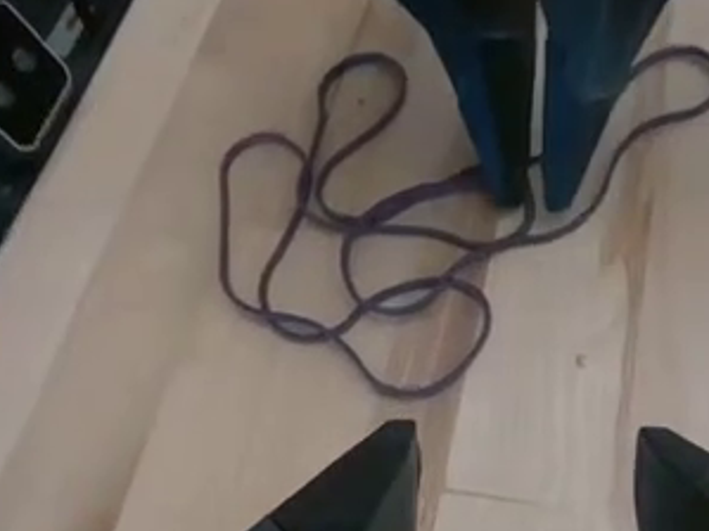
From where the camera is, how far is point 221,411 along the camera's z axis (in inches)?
9.40

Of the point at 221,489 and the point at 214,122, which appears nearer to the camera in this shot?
the point at 221,489

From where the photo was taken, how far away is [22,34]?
31.0cm

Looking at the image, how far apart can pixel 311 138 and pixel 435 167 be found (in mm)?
50

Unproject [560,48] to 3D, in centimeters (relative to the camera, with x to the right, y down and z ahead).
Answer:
(5.6, -5.9, 20.6)

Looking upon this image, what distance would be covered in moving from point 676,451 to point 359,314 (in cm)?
15.6

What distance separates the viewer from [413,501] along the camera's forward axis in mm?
93

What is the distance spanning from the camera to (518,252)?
0.236 m

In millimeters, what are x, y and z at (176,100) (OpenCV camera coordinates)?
(-68, -64, 320)

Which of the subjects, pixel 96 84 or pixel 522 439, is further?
pixel 96 84

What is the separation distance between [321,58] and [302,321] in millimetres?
119

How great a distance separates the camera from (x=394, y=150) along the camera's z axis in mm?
273

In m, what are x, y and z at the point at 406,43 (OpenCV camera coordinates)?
(0.021, -0.084, 0.300)

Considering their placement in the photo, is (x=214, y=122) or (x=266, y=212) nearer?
(x=266, y=212)

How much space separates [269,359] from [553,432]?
0.092 m

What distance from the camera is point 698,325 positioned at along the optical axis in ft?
0.675

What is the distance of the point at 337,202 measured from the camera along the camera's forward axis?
0.268 meters

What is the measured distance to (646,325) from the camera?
0.691ft

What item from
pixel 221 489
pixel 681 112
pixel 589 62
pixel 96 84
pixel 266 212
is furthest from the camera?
pixel 96 84

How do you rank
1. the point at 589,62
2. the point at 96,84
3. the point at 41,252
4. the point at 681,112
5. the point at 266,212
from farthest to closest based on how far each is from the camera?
the point at 96,84 > the point at 41,252 > the point at 266,212 > the point at 681,112 > the point at 589,62

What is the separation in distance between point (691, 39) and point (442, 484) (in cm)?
17.7

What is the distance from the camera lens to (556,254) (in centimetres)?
23.2

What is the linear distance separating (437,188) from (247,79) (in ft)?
0.331
